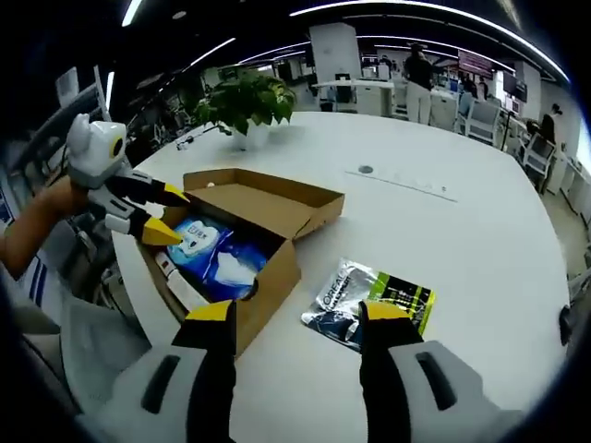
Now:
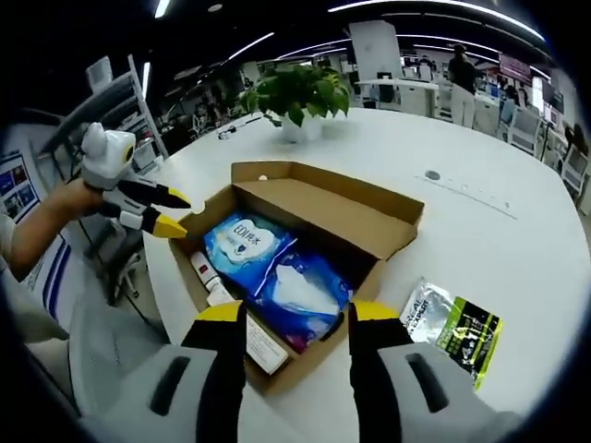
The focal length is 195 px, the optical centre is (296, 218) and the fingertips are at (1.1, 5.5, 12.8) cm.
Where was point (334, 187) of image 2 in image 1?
[268, 188]
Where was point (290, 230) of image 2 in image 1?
[229, 225]
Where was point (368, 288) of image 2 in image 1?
[286, 265]
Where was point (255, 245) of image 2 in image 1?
[203, 240]
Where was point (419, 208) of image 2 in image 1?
[336, 197]
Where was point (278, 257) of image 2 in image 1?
[218, 246]
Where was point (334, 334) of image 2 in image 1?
[254, 297]
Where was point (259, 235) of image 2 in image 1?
[207, 232]
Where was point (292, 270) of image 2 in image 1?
[229, 256]
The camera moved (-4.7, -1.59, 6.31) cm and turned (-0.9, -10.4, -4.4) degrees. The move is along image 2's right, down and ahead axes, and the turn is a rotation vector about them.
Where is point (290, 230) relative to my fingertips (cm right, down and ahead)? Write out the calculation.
Match in image 1: (229, 225)
Lens distortion: too large to triangulate
Estimated depth ≈ 26.4 cm
Right of the camera = (x − centre x) × depth / focal length = (290 − 296) × 26.4 / 195 = -0.8 cm
Down from the camera = (y − centre y) × depth / focal length = (230 − 218) × 26.4 / 195 = 1.6 cm
From the fingertips = (right, down, depth) − fingertips = (-0.8, 1.6, 26.4) − (1.1, 5.5, 12.8) = (-1.9, -3.9, 13.6) cm
Between the fingers? no
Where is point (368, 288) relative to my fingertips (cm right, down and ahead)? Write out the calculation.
Match in image 1: (286, 265)
Lens distortion: too large to triangulate
Estimated depth ≈ 16.1 cm
Right of the camera ≈ 6.6 cm
Down from the camera ≈ 6.4 cm
From the fingertips = (right, down, depth) − fingertips = (6.6, 6.4, 16.1) − (1.1, 5.5, 12.8) = (5.5, 0.9, 3.3) cm
Between the fingers? no
